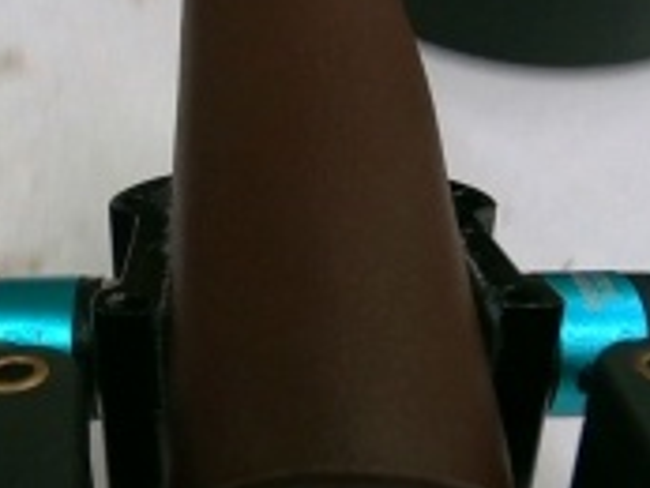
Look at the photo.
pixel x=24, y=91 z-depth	22 centimetres
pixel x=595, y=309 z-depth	9 centimetres
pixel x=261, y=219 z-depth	8 centimetres
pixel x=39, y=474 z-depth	6 centimetres
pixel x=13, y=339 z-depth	9 centimetres
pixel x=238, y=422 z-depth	7 centimetres
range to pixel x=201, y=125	10 centimetres
